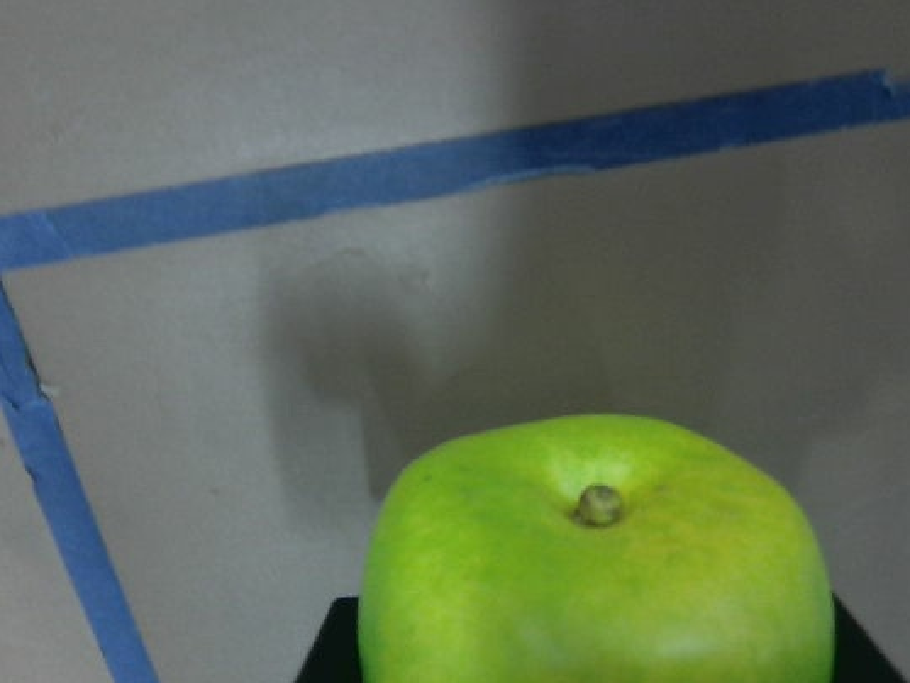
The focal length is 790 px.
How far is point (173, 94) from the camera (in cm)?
14.0
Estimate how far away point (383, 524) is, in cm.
14.1
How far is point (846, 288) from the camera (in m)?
0.162
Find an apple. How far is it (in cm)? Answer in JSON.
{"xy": [583, 577], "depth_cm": 11.1}
